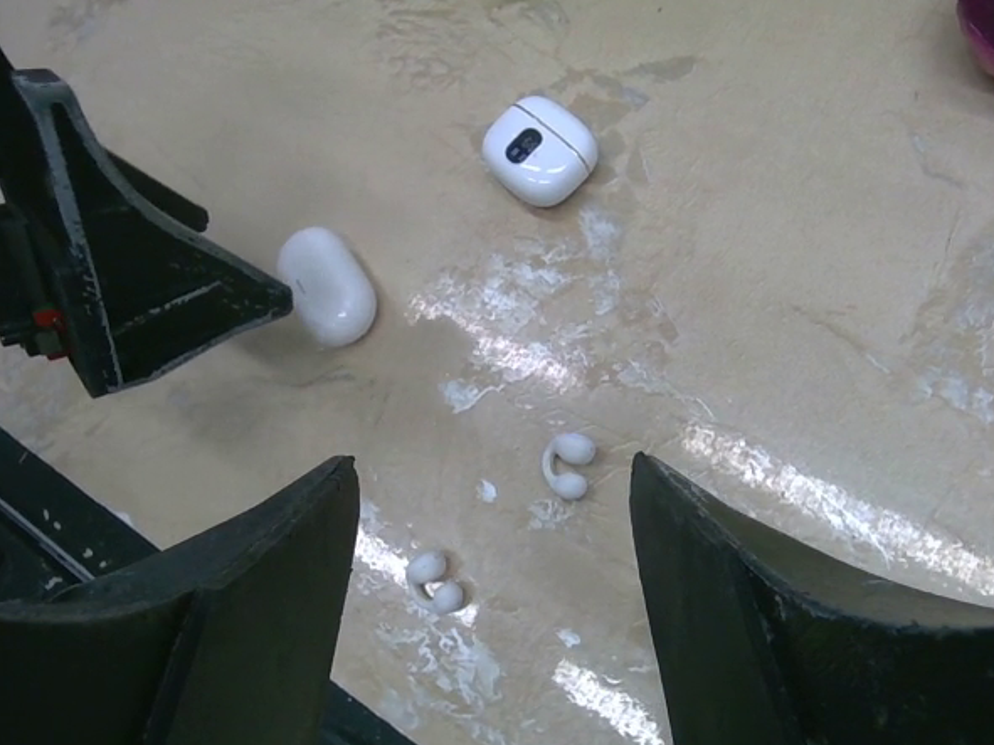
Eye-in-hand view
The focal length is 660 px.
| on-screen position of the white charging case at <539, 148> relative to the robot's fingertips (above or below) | above |
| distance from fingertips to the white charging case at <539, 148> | 20.1 cm |
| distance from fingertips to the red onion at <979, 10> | 26.7 cm |
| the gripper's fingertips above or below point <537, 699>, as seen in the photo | above |
